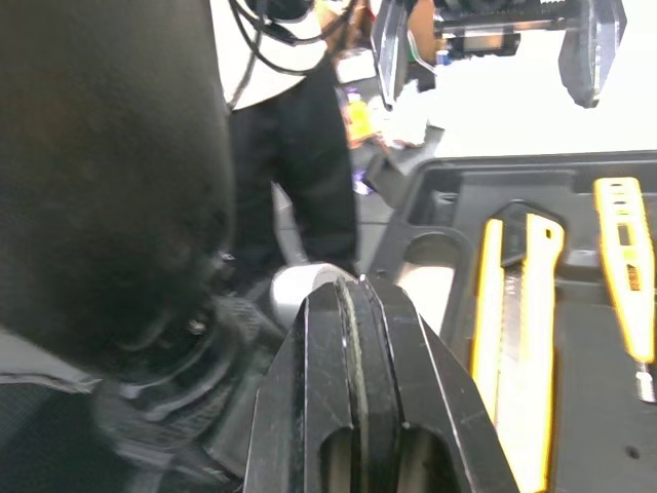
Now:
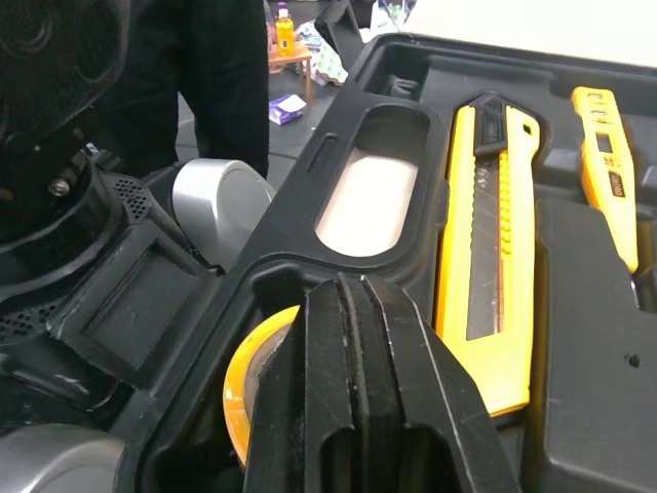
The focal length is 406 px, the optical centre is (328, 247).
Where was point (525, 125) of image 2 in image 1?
[547, 230]
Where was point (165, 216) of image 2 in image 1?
[271, 327]
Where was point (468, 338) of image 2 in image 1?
hidden
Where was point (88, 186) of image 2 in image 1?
[217, 323]
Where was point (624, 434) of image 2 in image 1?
out of view
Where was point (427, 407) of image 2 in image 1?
on the gripper
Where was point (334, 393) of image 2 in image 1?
on the gripper
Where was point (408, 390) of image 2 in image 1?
on the gripper
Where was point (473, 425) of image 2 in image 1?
on the gripper
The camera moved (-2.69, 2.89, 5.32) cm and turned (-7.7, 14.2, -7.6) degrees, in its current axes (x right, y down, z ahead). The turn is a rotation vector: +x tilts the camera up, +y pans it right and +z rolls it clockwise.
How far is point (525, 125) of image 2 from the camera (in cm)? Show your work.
Same point in image 1: (547, 230)
Lens distortion: small
Corrected for the turn = (547, 230) rotated by (7.7, -14.2, 7.6) degrees = (436, 199)
Shift in x = 436 - 525 = -89 px
Pixels from centre = 436 - 328 = 108 px
Depth = (focal length * move right - pixels from centre * move ahead) / shift = (406 * (-2.69) - 108 * 5.32) / (-89) = (-1092.14 - 574.56) / (-89) = -1666.7 / (-89) = 18.7 cm
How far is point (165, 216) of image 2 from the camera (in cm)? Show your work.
Same point in image 1: (271, 327)
Lens distortion: small
Corrected for the turn = (271, 327) rotated by (7.7, -14.2, 7.6) degrees = (157, 259)
Shift in y = 259 - 216 = 43 px
Pixels from centre = 259 - 247 = 12 px
Depth = (focal length * move down - pixels from centre * move ahead) / shift = (406 * 2.89 - 12 * 5.32) / 43 = (1173.34 - 63.84) / 43 = 1109.5 / 43 = 25.8 cm
